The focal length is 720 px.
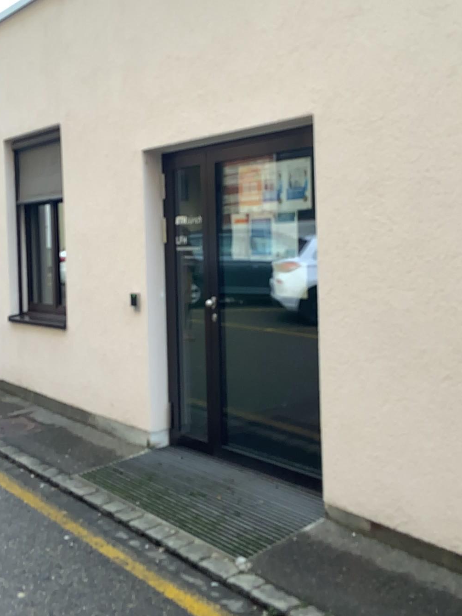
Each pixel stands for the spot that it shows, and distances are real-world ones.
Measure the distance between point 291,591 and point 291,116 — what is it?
2412mm

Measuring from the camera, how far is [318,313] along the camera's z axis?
3.91m

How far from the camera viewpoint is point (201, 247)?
494cm

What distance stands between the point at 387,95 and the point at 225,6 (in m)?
1.41

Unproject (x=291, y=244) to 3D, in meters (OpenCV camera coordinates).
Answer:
(0.36, -0.38, 4.33)

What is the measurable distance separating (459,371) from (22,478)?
3005 mm

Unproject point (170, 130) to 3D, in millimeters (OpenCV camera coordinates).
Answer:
(-407, -1199, 4815)

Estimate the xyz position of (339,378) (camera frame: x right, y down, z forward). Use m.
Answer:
(0.57, 0.37, 3.86)

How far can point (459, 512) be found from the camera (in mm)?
3347

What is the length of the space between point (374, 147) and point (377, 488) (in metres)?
1.71

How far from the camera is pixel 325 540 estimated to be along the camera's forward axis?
149 inches

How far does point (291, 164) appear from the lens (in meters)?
4.28

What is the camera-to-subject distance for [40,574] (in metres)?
3.56

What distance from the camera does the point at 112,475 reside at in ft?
16.1

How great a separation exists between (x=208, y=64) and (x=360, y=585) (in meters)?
3.07

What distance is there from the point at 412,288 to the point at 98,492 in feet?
7.82

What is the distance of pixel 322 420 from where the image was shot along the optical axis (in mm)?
3979

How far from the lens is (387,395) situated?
360 cm
